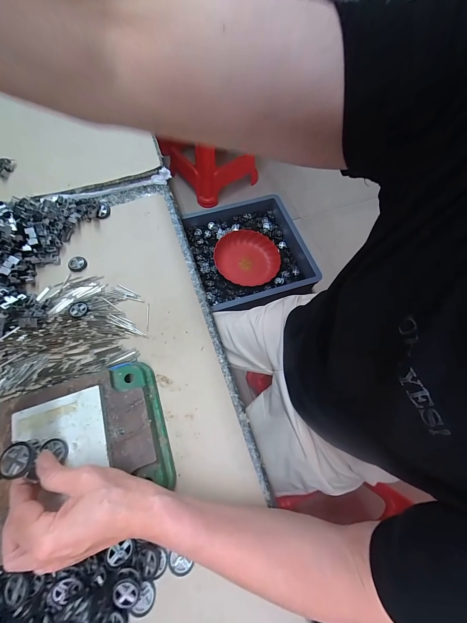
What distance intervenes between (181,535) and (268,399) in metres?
0.420

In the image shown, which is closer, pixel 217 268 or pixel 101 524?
pixel 101 524

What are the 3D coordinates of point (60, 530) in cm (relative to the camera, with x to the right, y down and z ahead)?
(-13.6, 17.2, 20.0)

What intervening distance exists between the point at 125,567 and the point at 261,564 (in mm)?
142

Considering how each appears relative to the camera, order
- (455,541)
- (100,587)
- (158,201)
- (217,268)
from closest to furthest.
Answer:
(455,541) → (100,587) → (158,201) → (217,268)

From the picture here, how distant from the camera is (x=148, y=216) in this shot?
1.526 ft

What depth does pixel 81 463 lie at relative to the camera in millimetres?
261

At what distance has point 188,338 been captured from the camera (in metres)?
0.373

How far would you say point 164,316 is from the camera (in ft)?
1.268

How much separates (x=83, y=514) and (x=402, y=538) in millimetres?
272

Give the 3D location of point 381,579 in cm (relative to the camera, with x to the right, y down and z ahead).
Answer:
(12.7, 23.1, 22.0)

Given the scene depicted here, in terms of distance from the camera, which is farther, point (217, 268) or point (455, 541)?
point (217, 268)

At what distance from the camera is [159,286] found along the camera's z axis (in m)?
0.407

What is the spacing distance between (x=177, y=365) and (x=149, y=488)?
14.9 centimetres

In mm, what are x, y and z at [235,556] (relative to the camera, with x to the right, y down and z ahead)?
(2, 214, 222)

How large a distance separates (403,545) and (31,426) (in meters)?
0.374

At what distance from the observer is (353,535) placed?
0.254m

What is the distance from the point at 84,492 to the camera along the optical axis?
0.219 m

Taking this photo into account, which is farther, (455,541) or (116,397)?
(116,397)

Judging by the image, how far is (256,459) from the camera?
0.313 meters

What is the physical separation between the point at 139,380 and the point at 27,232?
0.301 m

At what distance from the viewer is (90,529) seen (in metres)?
0.205

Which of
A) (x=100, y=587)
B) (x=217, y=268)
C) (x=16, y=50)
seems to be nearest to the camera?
(x=16, y=50)
